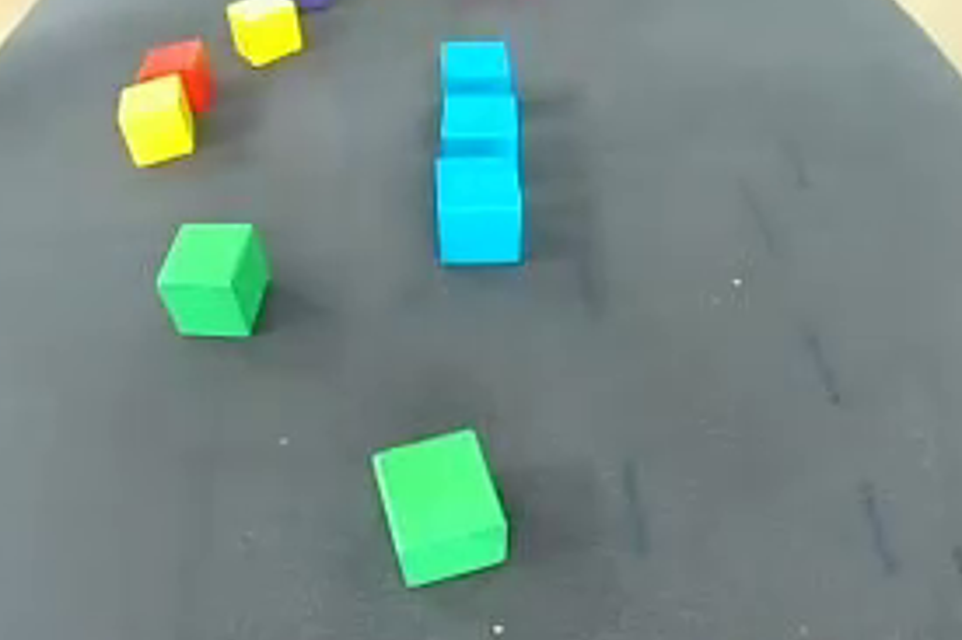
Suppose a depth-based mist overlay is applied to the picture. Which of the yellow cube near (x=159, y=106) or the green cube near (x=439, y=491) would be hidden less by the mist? the green cube
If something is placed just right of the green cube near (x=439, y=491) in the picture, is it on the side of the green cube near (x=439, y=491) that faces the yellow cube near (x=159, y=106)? no
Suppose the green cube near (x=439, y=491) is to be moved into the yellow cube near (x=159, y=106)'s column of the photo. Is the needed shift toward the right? no
